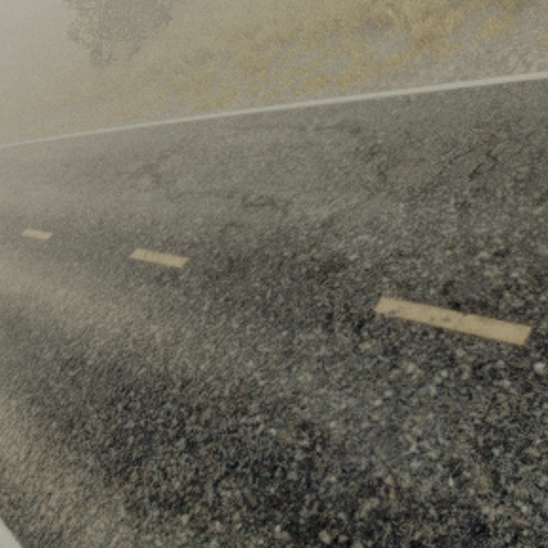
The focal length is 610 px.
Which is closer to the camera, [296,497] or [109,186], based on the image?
[296,497]

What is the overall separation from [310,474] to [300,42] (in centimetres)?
1011

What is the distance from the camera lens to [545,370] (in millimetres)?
4222

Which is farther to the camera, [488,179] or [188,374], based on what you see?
[188,374]

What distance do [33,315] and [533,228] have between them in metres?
7.85

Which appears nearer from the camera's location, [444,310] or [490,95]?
[444,310]

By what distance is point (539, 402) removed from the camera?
4.10m

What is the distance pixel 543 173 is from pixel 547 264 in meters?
1.22

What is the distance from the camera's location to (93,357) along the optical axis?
8036mm

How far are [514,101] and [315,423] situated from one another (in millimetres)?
4364

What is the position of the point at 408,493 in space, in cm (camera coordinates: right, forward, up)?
(95, 424, -151)

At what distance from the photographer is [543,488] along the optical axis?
3.73 m

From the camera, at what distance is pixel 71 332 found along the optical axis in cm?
886

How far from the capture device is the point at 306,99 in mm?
10474

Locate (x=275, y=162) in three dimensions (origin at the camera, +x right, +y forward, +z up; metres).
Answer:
(0.06, 9.00, 1.69)

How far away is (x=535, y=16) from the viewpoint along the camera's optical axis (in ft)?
26.8

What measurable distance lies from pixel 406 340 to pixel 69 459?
4.04m

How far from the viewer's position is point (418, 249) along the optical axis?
5852 millimetres

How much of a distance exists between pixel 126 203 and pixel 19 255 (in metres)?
2.80

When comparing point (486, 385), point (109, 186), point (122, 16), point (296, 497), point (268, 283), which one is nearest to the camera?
point (486, 385)

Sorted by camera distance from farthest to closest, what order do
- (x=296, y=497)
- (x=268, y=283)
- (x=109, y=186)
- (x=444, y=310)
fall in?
(x=109, y=186), (x=268, y=283), (x=444, y=310), (x=296, y=497)

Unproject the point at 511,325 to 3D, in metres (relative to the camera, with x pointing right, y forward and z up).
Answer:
(1.86, 4.64, -0.39)

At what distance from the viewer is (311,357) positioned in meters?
5.70
